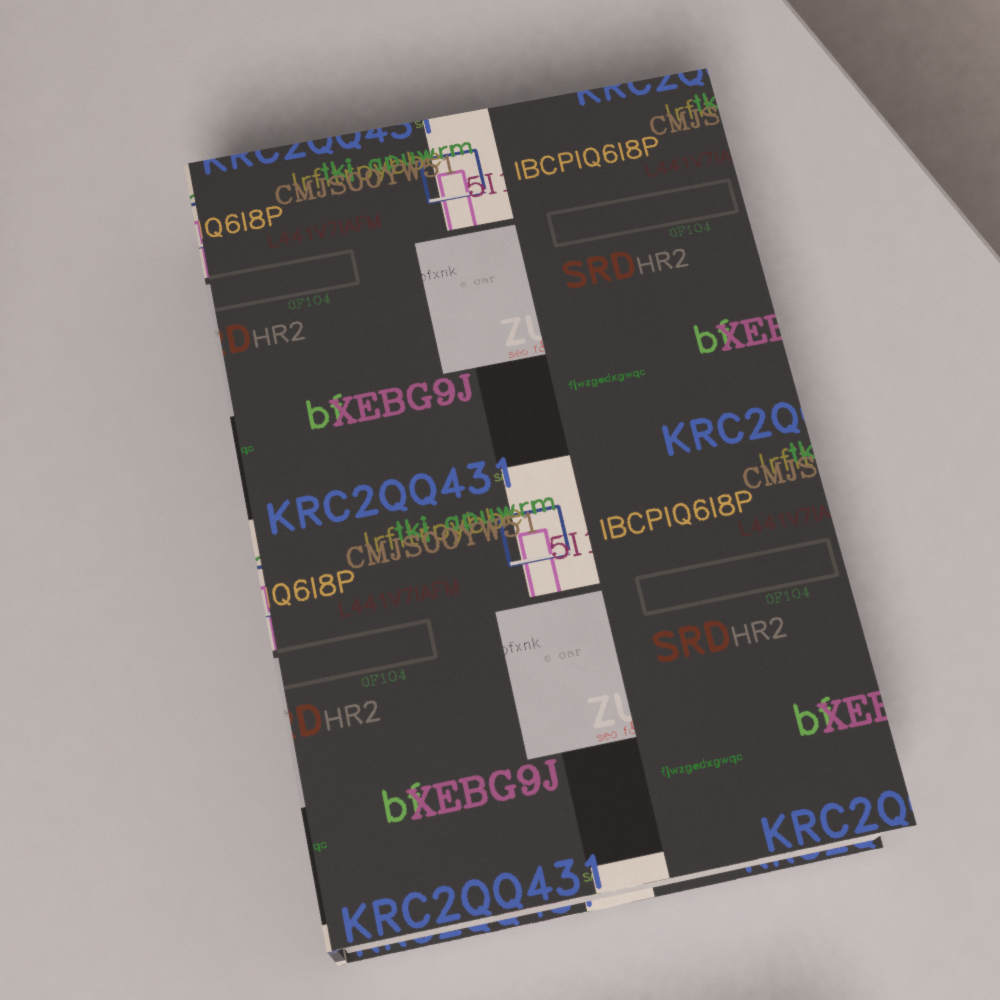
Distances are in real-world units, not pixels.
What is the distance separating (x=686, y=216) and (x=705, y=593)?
85mm

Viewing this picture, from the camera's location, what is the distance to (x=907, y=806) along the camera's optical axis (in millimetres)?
385

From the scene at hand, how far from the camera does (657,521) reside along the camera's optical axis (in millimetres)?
403

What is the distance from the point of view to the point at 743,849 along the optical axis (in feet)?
1.25

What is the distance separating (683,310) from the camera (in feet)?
1.37

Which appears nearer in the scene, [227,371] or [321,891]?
[321,891]

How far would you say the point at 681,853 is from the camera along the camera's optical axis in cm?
38.2

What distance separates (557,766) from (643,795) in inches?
0.71

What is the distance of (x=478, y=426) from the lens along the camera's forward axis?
1.341ft

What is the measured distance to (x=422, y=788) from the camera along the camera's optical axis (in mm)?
385

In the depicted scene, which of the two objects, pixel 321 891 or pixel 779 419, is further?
pixel 779 419

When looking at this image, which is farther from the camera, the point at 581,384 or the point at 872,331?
the point at 872,331

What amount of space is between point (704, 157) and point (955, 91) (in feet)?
1.12

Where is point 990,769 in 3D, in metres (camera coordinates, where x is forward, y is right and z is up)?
(0.422, 0.107, -0.059)

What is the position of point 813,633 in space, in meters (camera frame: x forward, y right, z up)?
(0.396, 0.064, -0.027)

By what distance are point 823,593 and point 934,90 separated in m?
0.41

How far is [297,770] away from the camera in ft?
1.27
